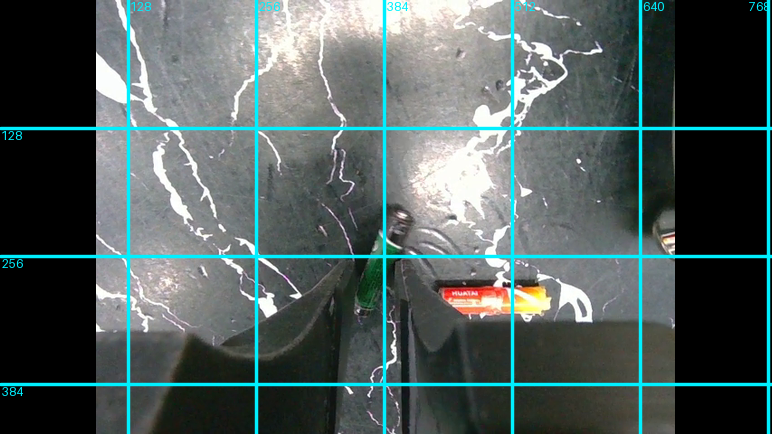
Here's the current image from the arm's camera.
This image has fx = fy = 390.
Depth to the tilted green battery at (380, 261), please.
15 cm

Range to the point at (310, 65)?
13 cm

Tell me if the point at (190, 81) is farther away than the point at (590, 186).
no

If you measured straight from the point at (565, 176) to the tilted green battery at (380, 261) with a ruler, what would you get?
8 cm

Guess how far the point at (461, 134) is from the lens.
14 cm

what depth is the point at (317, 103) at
13 cm

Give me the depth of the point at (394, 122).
13 cm

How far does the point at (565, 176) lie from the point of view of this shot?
15 cm

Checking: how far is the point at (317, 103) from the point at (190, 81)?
4 cm

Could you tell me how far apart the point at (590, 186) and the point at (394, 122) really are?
8 cm

